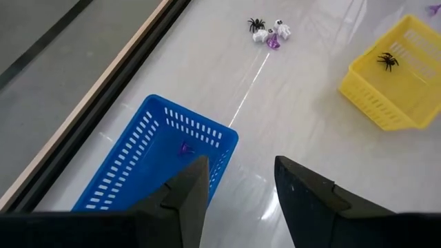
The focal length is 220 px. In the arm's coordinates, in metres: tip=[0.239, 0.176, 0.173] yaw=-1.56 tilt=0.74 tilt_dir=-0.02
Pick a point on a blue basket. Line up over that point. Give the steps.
Blue basket: at (149, 161)
Going straight down, the gripper lands at: (227, 197)
Offset right in the picture ≈ -0.098 m
Offset up in the picture ≈ 0.041 m
Picture right, in the arm's axes = (cos(yaw), sin(yaw)) = (cos(-1.56), sin(-1.56)) = (0.011, -1.000)
Picture up, in the arm's axes = (-sin(yaw), cos(yaw)) = (1.000, 0.011)
Move = offset right × picture right + offset up × picture up = -0.098 × (0.011, -1.000) + 0.041 × (1.000, 0.011) = (0.040, 0.098) m
New position = tip + move = (0.239, 0.176) + (0.040, 0.098) = (0.279, 0.274) m
Distance to move = √(0.040² + 0.098²) = 0.106 m
Lined up before moving (within 0.02 m)? 0.106 ≥ 0.02, so no
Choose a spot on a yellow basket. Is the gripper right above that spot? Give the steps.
Yellow basket: at (396, 78)
Going straight down, the gripper lands at: (227, 197)
Offset right in the picture ≈ 0.267 m
Offset up in the picture ≈ 0.176 m
Picture right, in the arm's axes = (cos(yaw), sin(yaw)) = (cos(-1.56), sin(-1.56)) = (0.011, -1.000)
Picture up, in the arm's axes = (-sin(yaw), cos(yaw)) = (1.000, 0.011)
Move = offset right × picture right + offset up × picture up = 0.267 × (0.011, -1.000) + 0.176 × (1.000, 0.011) = (0.179, -0.265) m
New position = tip + move = (0.239, 0.176) + (0.179, -0.265) = (0.418, -0.089) m
Distance to move = √(0.179² + (-0.265)²) = 0.320 m
Lined up (within 0.02 m)? 0.320 ≥ 0.02, so no
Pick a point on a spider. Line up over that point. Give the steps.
Spider: at (387, 61)
Going straight down, the gripper lands at: (227, 197)
Offset right in the picture ≈ 0.259 m
Offset up in the picture ≈ 0.205 m
Picture right, in the arm's axes = (cos(yaw), sin(yaw)) = (cos(-1.56), sin(-1.56)) = (0.011, -1.000)
Picture up, in the arm's axes = (-sin(yaw), cos(yaw)) = (1.000, 0.011)
Move = offset right × picture right + offset up × picture up = 0.259 × (0.011, -1.000) + 0.205 × (1.000, 0.011) = (0.208, -0.257) m
New position = tip + move = (0.239, 0.176) + (0.208, -0.257) = (0.447, -0.081) m
Distance to move = √(0.208² + (-0.257)²) = 0.331 m
Lined up before moving (within 0.02 m)? 0.331 ≥ 0.02, so no
